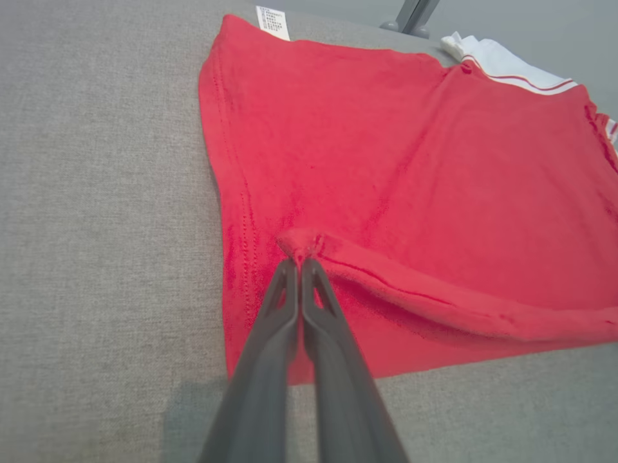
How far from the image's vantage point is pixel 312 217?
18.8 centimetres

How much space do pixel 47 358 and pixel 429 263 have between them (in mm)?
204

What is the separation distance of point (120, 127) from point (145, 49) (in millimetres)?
79

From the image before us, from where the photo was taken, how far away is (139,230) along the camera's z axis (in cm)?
16.1

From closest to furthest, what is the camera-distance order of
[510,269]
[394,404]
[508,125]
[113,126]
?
[394,404]
[113,126]
[510,269]
[508,125]

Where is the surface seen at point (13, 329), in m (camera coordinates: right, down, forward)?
(-0.128, 0.042, 0.128)

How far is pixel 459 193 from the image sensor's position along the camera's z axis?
0.233 m

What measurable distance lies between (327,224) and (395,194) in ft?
0.187

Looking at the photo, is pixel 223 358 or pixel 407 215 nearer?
pixel 223 358

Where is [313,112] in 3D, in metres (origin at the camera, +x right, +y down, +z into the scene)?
(0.004, -0.085, 0.230)

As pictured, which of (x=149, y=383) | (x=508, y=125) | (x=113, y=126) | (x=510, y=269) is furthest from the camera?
(x=508, y=125)

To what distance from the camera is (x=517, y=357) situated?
0.196 meters

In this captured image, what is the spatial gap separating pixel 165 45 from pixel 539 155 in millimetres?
327

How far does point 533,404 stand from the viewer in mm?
188

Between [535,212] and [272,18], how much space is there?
0.279 metres

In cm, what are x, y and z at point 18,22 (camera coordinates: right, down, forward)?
(-20.1, -14.6, 21.0)

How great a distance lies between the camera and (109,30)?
22.5 centimetres

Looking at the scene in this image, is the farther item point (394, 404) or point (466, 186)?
point (466, 186)

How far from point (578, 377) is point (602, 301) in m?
0.062

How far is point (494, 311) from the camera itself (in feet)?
0.583

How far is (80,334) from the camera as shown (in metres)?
0.135

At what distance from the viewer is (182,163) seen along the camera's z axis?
18.5cm

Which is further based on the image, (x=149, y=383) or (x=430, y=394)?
(x=430, y=394)
